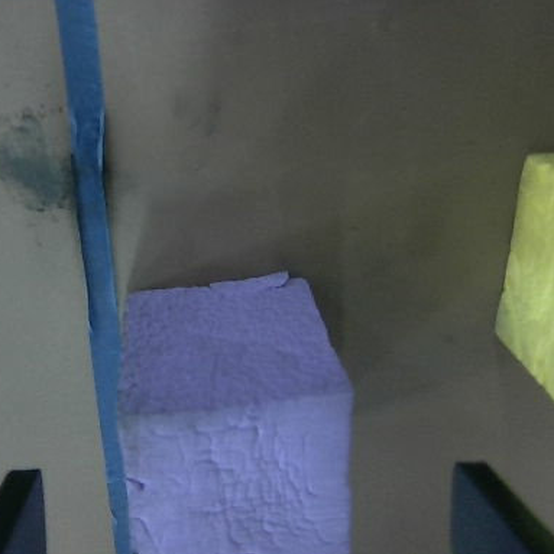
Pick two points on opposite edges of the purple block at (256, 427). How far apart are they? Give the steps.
Actual size: about 5.5 cm
Edge pixels: (122, 439), (351, 419)
Size in pixels = sqrt((351 - 122)^2 + (439 - 419)^2) = 230 px
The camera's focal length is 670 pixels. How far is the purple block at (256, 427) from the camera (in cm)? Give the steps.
Depth = focal length * actual size / size in pixels = 670 * 5.5 / 230 = 16.0 cm
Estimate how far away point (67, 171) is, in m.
0.194
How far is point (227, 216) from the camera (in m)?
0.202
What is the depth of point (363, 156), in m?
0.195
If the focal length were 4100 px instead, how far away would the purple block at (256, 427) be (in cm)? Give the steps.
Depth = focal length * actual size / size in pixels = 4100 * 5.5 / 230 = 98.0 cm
